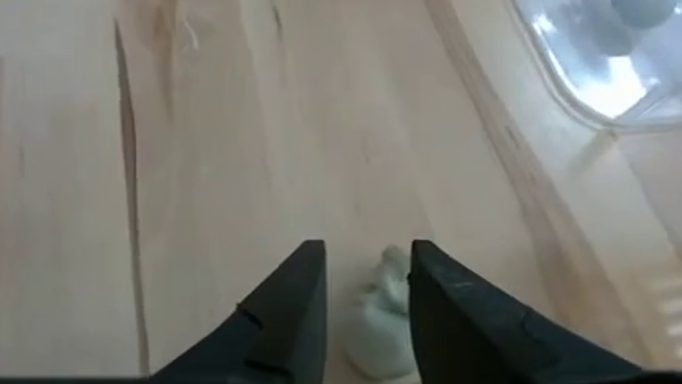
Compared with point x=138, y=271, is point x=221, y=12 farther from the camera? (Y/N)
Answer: Y
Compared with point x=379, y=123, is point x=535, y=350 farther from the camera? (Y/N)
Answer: N
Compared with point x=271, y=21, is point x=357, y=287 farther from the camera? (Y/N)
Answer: N
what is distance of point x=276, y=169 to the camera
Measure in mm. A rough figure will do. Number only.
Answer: 160
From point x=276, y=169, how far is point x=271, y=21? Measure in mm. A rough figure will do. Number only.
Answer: 63
